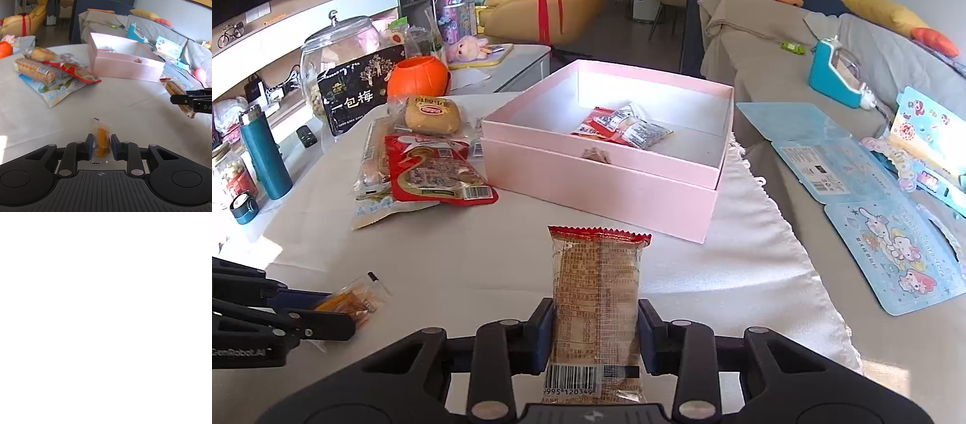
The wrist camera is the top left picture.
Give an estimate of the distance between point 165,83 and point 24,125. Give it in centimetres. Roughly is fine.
25
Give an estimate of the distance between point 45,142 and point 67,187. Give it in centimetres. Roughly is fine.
12
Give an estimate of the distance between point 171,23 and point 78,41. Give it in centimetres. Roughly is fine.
146
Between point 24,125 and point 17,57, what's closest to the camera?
point 24,125
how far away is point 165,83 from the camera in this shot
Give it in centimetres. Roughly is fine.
20
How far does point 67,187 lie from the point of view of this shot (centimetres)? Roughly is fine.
5
